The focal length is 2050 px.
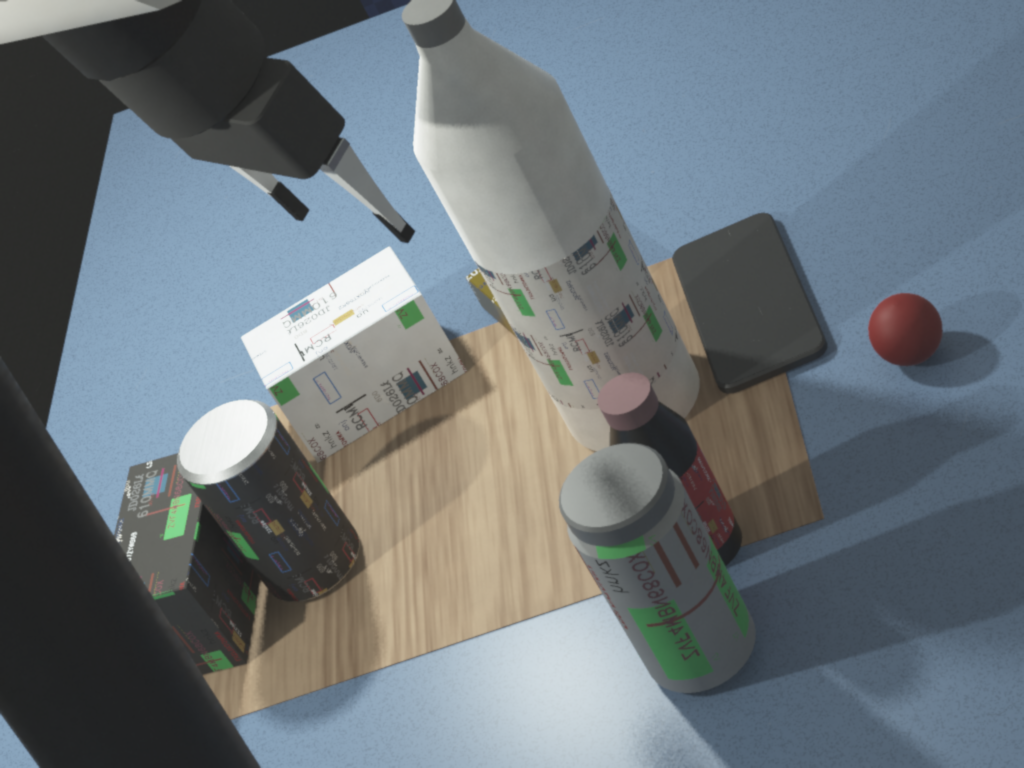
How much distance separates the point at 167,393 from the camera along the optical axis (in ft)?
4.863

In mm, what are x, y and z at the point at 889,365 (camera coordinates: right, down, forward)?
(223, -11, 1212)

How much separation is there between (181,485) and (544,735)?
29.8 centimetres

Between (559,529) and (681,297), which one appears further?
(681,297)

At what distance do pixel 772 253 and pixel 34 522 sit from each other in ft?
2.103

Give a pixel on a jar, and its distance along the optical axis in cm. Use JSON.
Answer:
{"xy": [657, 567], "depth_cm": 102.7}

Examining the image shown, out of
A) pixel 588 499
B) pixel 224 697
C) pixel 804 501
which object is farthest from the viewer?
pixel 224 697

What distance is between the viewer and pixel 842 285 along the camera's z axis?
1.277 meters

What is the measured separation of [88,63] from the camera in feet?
3.120

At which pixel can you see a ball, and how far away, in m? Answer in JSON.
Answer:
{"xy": [905, 329], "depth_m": 1.176}

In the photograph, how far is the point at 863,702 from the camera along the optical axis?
1053 mm

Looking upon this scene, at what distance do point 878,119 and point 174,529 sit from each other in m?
0.540

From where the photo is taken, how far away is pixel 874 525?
3.713ft

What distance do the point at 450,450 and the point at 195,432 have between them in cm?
17.4

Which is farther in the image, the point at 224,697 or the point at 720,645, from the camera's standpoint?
the point at 224,697

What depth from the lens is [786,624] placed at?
1.108m

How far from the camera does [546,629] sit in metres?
1.175

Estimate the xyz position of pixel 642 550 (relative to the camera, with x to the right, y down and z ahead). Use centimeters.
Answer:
(6.5, 8.3, 101.7)

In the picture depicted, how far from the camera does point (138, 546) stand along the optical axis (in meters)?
1.247
